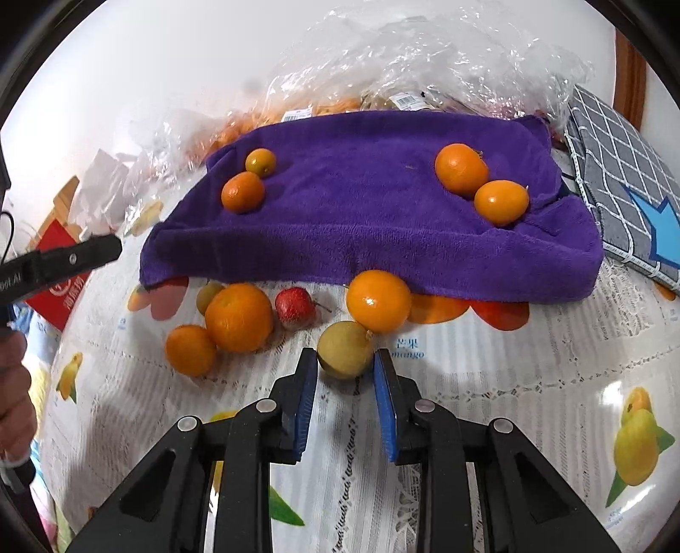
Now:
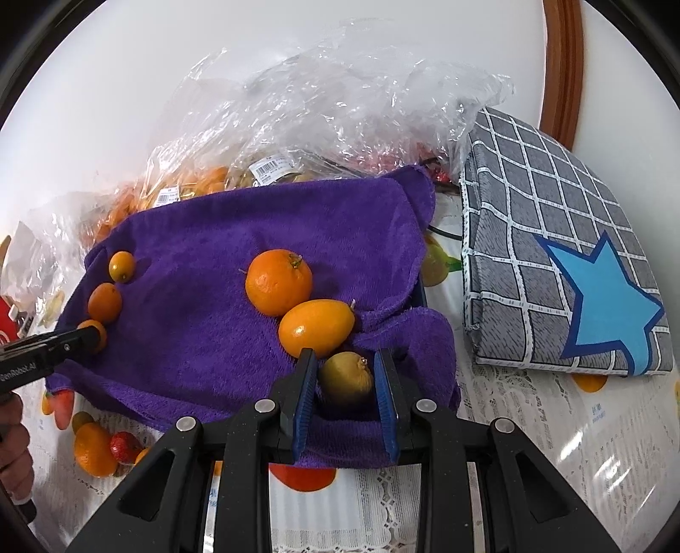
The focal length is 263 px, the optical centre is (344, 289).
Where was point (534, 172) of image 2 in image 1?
[615, 140]
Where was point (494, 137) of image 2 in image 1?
[585, 108]
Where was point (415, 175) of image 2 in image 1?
[535, 123]
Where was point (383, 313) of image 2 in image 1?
[544, 198]
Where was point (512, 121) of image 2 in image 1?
[596, 99]
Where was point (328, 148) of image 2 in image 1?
[455, 94]
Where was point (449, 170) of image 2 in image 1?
[557, 125]
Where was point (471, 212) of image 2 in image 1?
[577, 156]
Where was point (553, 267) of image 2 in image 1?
[634, 205]
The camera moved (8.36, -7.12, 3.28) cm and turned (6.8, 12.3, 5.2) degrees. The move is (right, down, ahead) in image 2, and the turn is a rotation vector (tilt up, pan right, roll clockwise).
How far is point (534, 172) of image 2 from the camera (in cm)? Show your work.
In image 1: (615, 140)
Lens distortion: too large to triangulate
Estimated depth: about 20.2 cm
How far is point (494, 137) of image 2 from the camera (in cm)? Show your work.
In image 1: (585, 108)
Lens distortion: too large to triangulate
Estimated depth: about 21.6 cm
